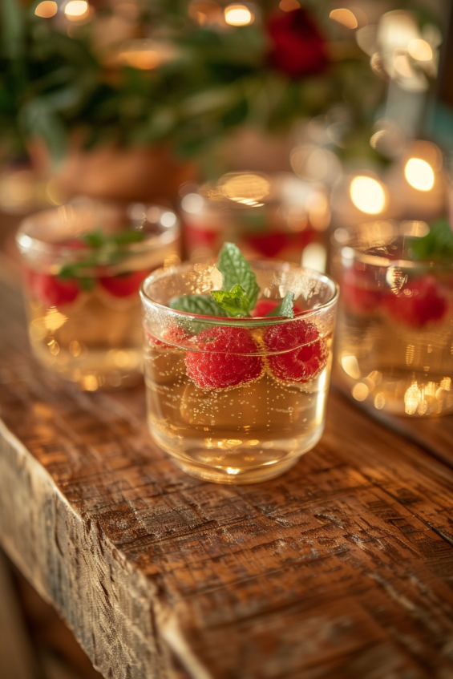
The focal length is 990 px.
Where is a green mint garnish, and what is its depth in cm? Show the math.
Position in the image: (231, 291)
Endpoints: (170, 301), (292, 293)
Apparent span = √((292 - 170)² + (301 - 293)²) = 122 px
Actual span ≈ 4.6 cm
Distance = focal length × actual span / apparent span = 990 × 4.6 / 122 = 37.3 cm
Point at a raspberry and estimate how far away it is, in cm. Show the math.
Position in the image: (223, 358)
Endpoints: (185, 364), (259, 356)
Apparent span = √((259 - 185)² + (364 - 356)²) = 74 px
Actual span ≈ 2.6 cm
Distance = focal length × actual span / apparent span = 990 × 2.6 / 74 = 34.8 cm
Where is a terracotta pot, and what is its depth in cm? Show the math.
Position in the image: (115, 171)
Endpoints: (34, 164), (196, 177)
Apparent span = √((196 - 34)² + (177 - 164)²) = 163 px
Actual span ≈ 10.3 cm
Distance = focal length × actual span / apparent span = 990 × 10.3 / 163 = 62.6 cm
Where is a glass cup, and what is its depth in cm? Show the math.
Position in the image: (237, 373)
Endpoints: (215, 480), (261, 262)
Apparent span = √((261 - 215)² + (480 - 262)²) = 223 px
Actual span ≈ 8.2 cm
Distance = focal length × actual span / apparent span = 990 × 8.2 / 223 = 36.4 cm
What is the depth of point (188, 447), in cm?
37.3
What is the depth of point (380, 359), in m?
0.428
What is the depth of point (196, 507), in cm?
37.0
